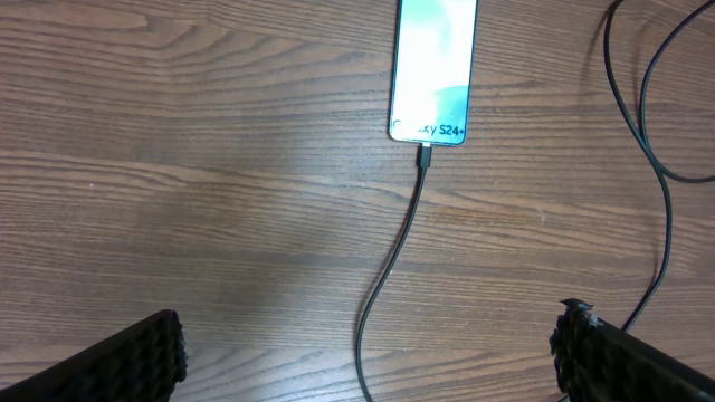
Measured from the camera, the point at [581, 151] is 0.380m away.
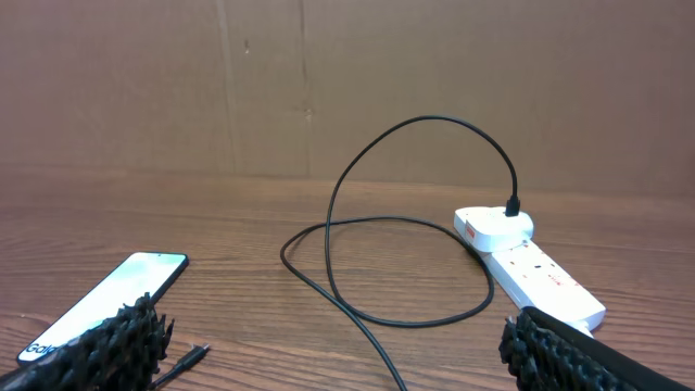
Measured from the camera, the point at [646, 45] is 0.480m away.
